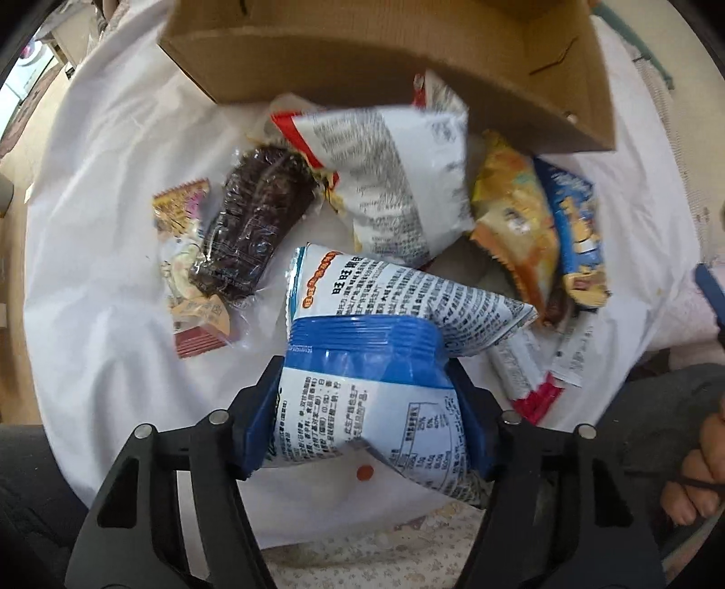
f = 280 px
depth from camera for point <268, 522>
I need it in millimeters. ~132 millimeters
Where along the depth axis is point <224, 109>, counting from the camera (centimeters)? ~15.9 centimeters
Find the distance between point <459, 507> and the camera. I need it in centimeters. ~16.0 centimeters
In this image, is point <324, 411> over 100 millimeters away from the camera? no
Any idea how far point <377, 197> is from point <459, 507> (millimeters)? ~224 millimeters
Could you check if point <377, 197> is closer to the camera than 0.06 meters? no
